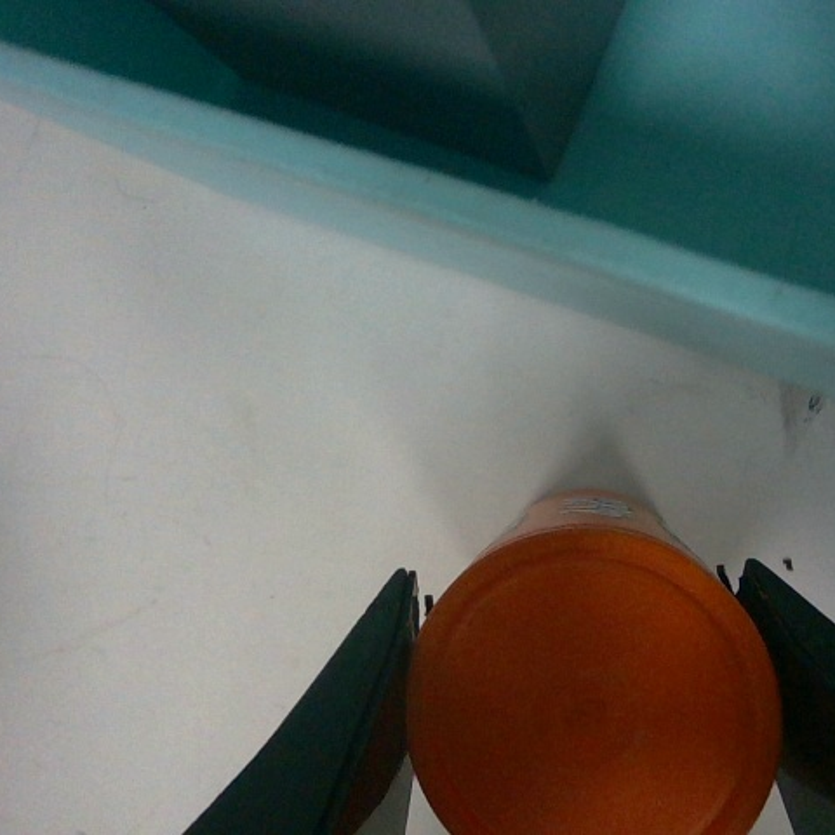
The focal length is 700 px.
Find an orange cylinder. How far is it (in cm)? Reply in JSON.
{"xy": [595, 691], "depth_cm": 8.0}
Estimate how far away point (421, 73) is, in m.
0.125
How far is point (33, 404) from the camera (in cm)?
19.4
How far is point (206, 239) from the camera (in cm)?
18.3
